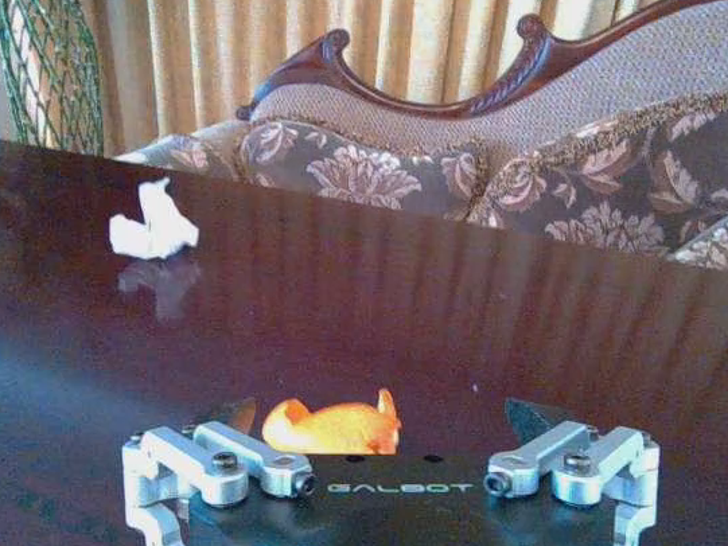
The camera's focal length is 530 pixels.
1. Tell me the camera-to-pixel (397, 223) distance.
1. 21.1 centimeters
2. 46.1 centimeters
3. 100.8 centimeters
2. 46.1 centimeters
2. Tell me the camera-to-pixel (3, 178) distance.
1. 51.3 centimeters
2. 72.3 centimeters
1. 51.3 centimeters
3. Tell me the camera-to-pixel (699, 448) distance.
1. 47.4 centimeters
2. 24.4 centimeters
2. 24.4 centimeters
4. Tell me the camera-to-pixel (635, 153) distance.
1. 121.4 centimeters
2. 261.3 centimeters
1. 121.4 centimeters
